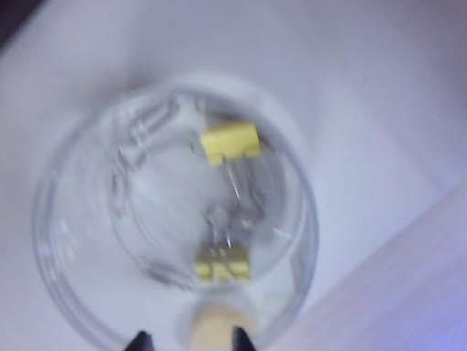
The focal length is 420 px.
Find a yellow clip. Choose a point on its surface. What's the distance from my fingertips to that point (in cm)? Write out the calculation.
Where the fingertips would meet: pixel (193, 342), depth ≈ 9.5 cm
Yellow clip: pixel (233, 139), depth ≈ 18.8 cm
Forward = object depth - fingertip depth = 18.8 - 9.5 = 9.3 cm
Right of the fingertips ≈ 0.9 cm
Down from the fingertips ≈ -5.4 cm
Straight-line distance = √(forward² + right² + down²) = √(9.3² + 0.9² + (-5.4)²) = 10.8 cm
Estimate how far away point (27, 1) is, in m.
0.180
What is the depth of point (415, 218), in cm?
19.8
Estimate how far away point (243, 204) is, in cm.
20.3
